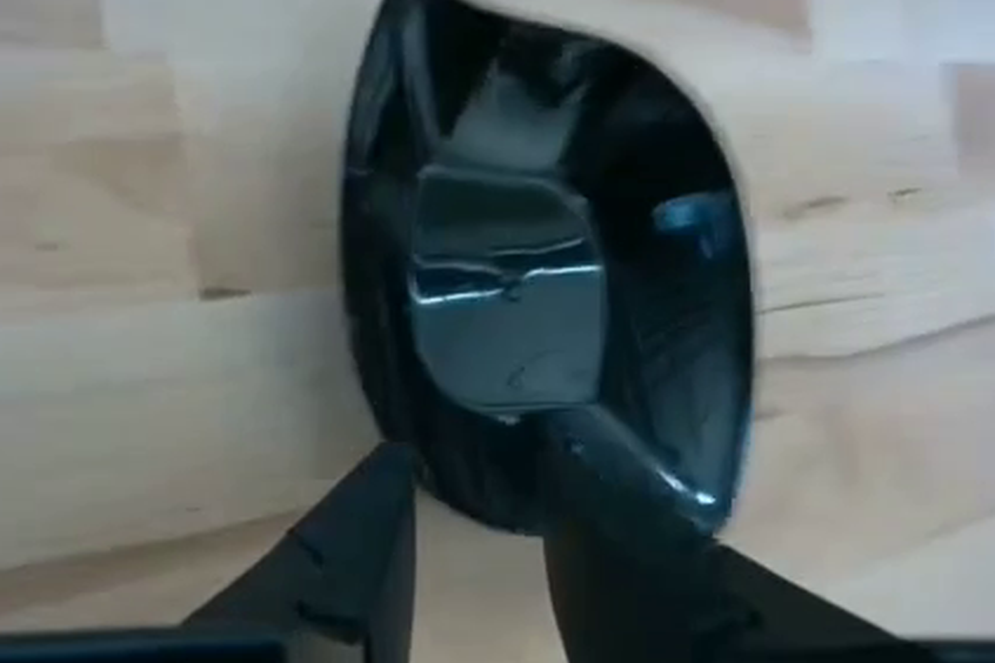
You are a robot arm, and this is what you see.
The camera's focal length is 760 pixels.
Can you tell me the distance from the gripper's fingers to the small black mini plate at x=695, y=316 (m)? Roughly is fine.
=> 0.05
